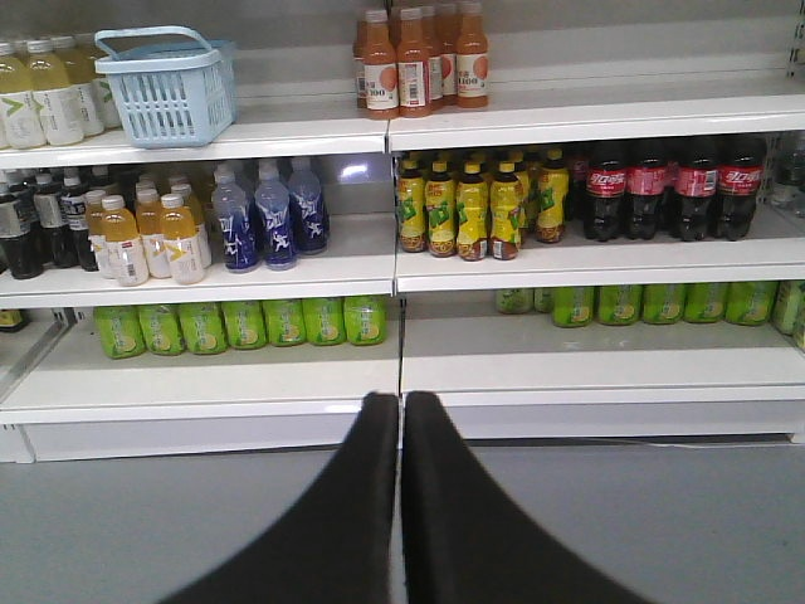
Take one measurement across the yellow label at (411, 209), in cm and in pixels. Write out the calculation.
True span ≈ 13.1 cm
Edge pixels: (410, 178), (413, 237)
Span in the image = √((413 - 410)² + (237 - 178)²) = 59 px
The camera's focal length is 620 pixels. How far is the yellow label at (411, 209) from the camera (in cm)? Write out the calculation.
Distance from the camera = focal length · true span / span in the image = 620 · 13.1 / 59 = 137.7 cm
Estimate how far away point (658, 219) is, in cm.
135.9
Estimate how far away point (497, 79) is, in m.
1.427
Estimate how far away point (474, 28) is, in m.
1.241
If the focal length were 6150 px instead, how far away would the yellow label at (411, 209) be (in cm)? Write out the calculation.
Distance from the camera = focal length · true span / span in the image = 6150 · 13.1 / 59 = 1365.5 cm
